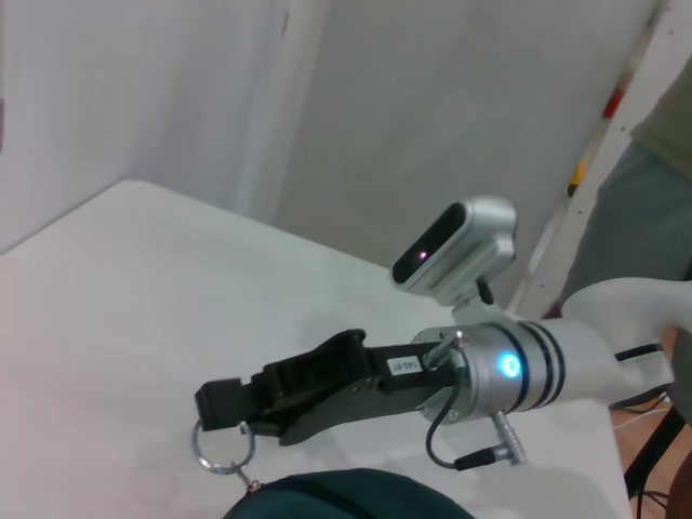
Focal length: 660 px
What depth would a depth sensor at the camera report for the person at x=660, y=142?

~83.5 centimeters

What depth would a depth sensor at the camera report for the point at x=543, y=69?

~153.1 centimeters

What depth would a depth sensor at the camera report for the point at x=539, y=141?

~161.7 centimeters

What depth would a depth sensor at the camera report for the point at x=531, y=439?

~58.9 centimeters

What depth would a depth sensor at the camera report for the point at x=222, y=335?

~58.1 centimeters

What depth would a depth sensor at the camera report for the point at x=48, y=158?

~58.5 centimeters

